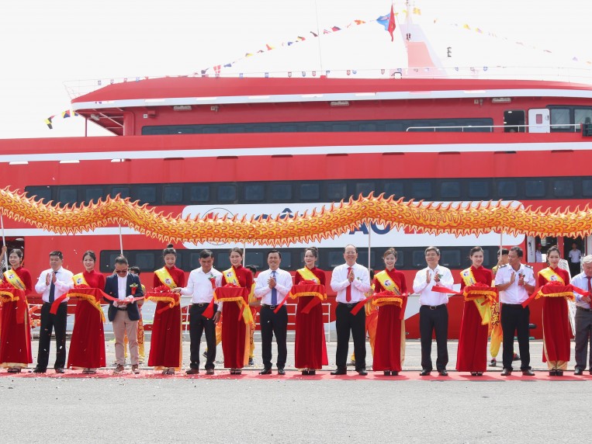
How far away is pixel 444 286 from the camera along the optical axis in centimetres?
1061

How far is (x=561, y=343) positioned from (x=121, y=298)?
560 centimetres

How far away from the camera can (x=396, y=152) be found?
73.5 ft

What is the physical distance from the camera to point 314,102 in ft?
78.5

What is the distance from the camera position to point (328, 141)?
74.2ft

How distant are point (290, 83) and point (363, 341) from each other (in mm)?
14159

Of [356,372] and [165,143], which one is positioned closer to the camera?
[356,372]

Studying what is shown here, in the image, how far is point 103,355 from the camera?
11221 mm

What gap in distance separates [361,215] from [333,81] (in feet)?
35.6

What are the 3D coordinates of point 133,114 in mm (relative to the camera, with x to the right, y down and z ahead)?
(-4660, -3090, 24933)

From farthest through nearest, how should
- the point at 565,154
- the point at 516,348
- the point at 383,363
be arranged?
the point at 565,154
the point at 516,348
the point at 383,363

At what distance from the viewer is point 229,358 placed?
11.0 metres

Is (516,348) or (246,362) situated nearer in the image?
(246,362)

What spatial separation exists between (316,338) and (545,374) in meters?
2.91

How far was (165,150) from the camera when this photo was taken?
2319 centimetres

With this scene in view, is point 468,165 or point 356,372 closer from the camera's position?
point 356,372

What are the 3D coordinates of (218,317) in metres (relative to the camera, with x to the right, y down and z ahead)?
(-1.00, 1.22, 11.13)

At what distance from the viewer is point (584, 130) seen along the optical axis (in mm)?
22159

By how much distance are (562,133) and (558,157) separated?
1.03m

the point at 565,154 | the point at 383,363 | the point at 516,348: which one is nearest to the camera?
the point at 383,363

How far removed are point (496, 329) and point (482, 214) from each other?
77.2 inches

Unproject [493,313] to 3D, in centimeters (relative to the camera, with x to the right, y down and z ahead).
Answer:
(297, 139, 1290)

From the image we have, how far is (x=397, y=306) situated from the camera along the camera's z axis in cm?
1089
